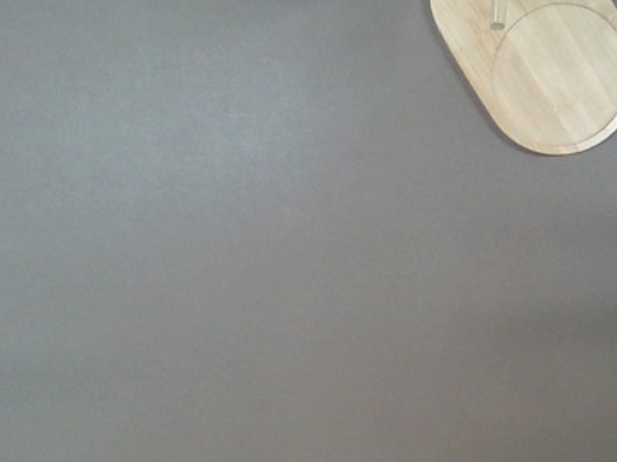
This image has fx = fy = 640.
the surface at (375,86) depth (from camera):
23.0 in
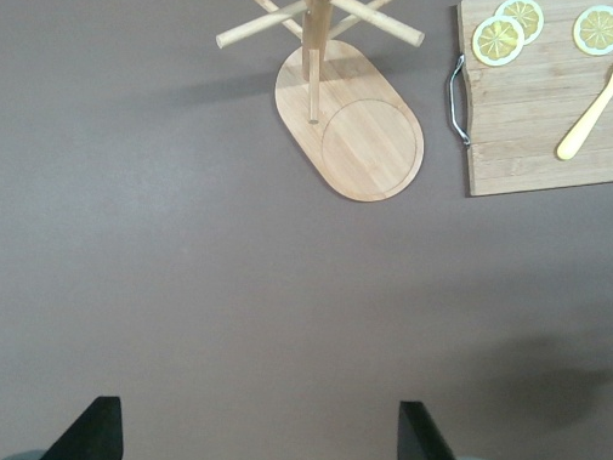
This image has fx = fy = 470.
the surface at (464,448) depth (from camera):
25.0 in
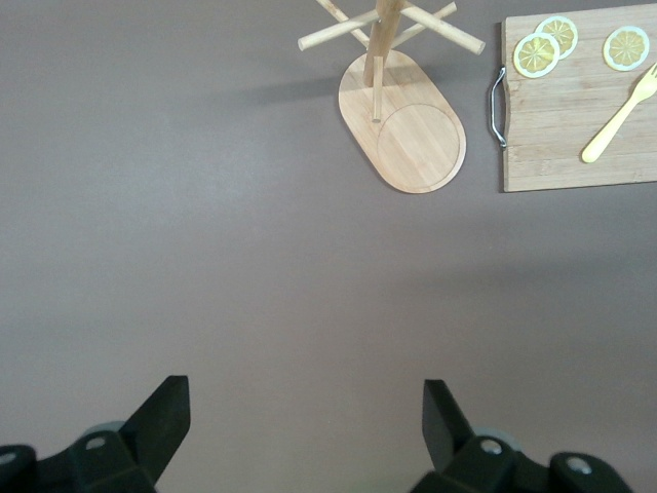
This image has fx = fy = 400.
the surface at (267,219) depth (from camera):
23.9 in
